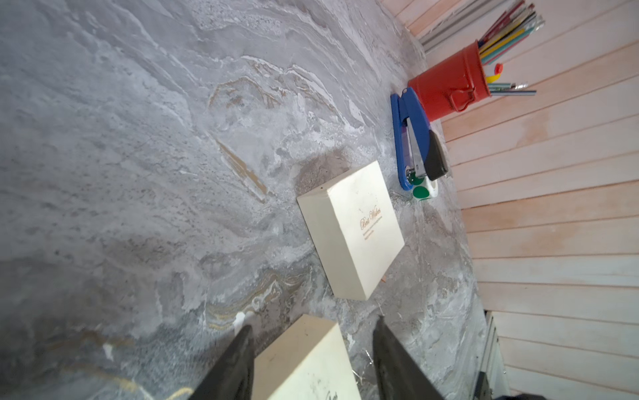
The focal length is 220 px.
Relative to the gripper, the cream cardboard drawer box located at x=347, y=209 is on the right.
Seen from the wrist camera, the cream cardboard drawer box located at x=347, y=209 sits off the gripper axis vertically, at 3 mm up.
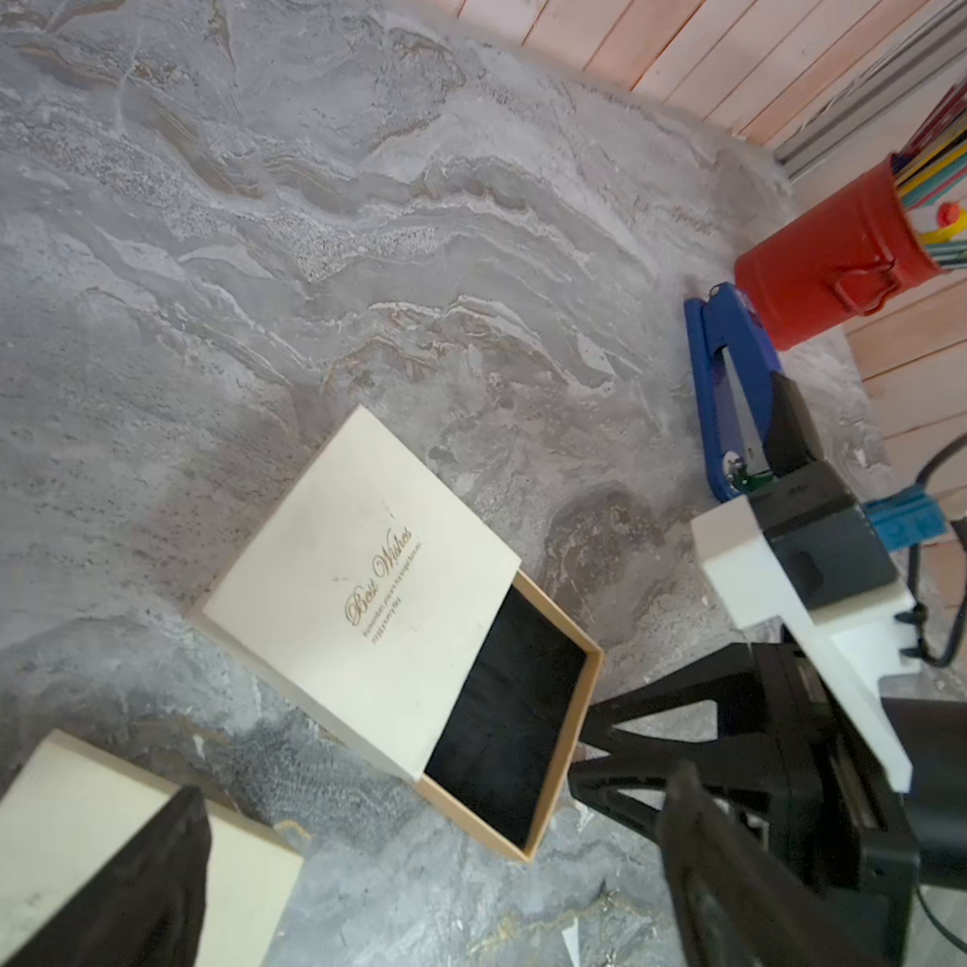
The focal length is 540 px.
Relative to the gripper, the cream cardboard drawer-style jewelry box located at x=376, y=602 is on the left.
